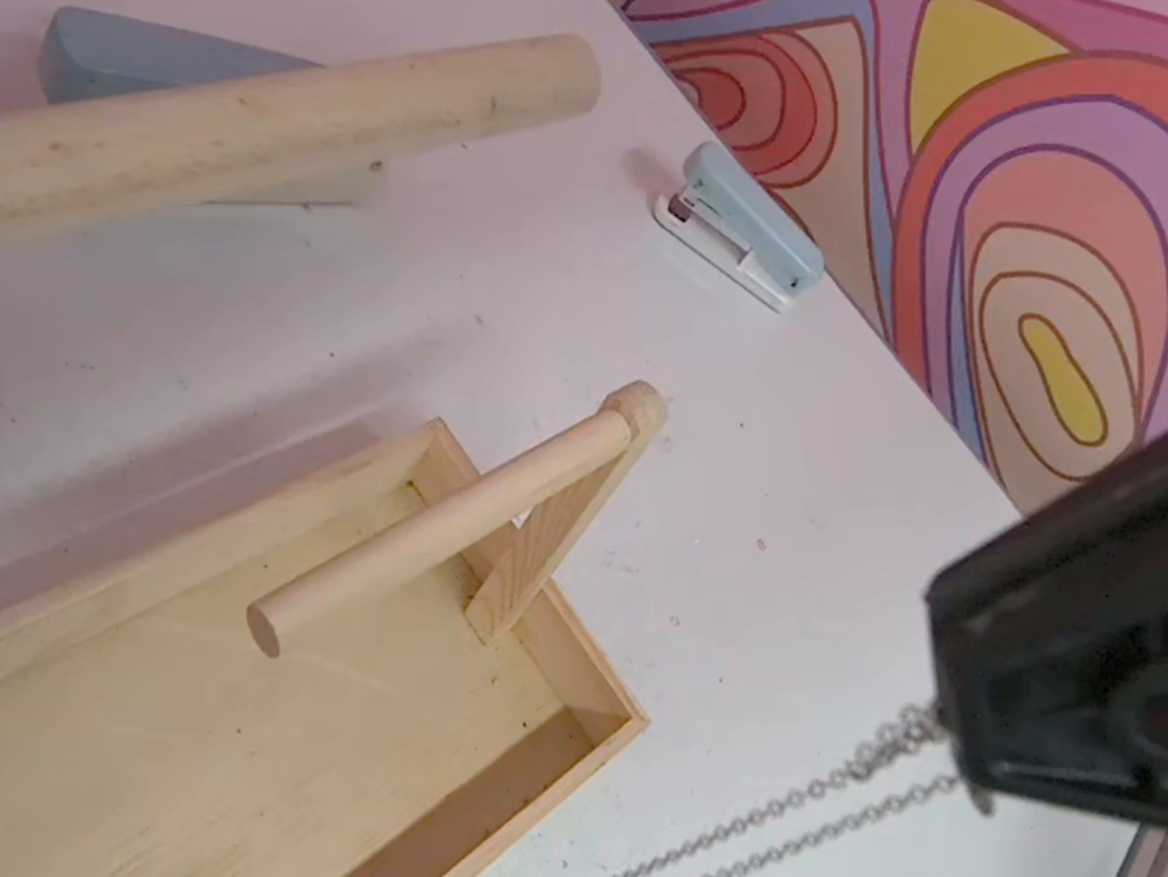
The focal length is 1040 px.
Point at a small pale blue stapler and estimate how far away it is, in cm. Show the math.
Pixel: (732, 221)
Endpoints: (682, 174), (800, 300)
Span in pixels = sqrt((800 - 682)^2 + (300 - 174)^2) = 173 px
Real span: about 10.1 cm
Depth = focal length * real span / span in pixels = 1040 * 10.1 / 173 = 60.7 cm
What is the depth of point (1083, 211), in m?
0.656
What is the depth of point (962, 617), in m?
0.089
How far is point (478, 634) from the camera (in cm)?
43.8
